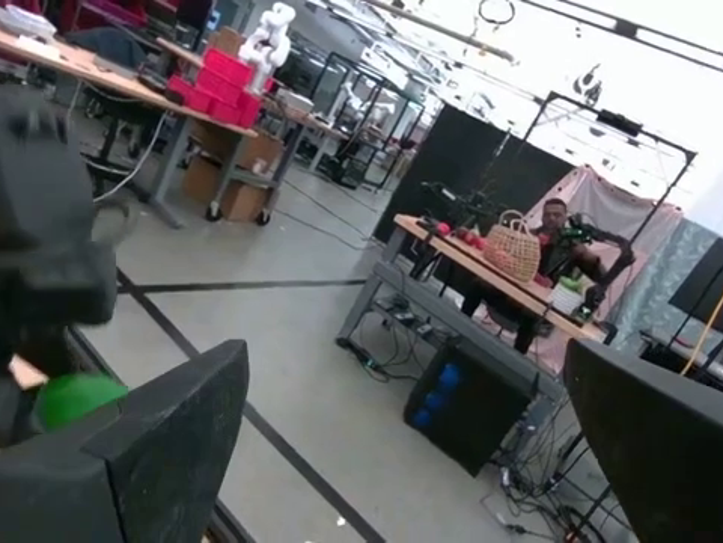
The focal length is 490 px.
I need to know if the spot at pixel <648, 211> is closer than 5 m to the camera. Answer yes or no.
yes

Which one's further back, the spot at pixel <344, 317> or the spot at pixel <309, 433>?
The spot at pixel <344, 317> is further away.

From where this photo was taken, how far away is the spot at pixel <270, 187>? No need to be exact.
Its depth is about 3.9 m.

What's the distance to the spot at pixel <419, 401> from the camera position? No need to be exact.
Close to 2.5 m.

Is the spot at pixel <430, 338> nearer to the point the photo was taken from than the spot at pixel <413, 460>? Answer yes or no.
no

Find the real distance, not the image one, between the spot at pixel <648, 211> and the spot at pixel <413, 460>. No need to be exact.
It comes to 2.3 m.

